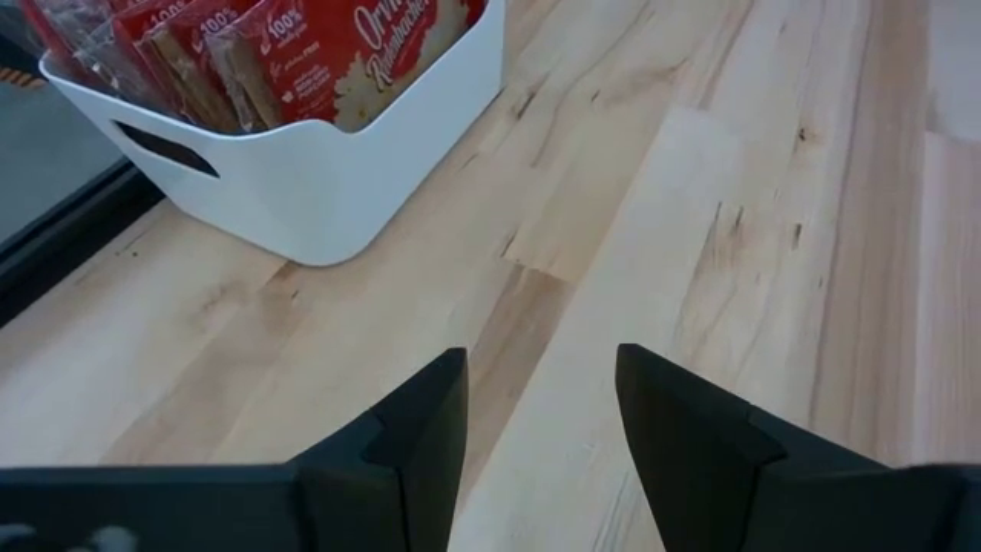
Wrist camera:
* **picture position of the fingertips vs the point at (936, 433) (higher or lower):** higher
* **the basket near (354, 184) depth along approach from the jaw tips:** 11.1 cm
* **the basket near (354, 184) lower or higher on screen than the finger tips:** higher
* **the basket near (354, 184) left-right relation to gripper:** left
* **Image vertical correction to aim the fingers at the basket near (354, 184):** up
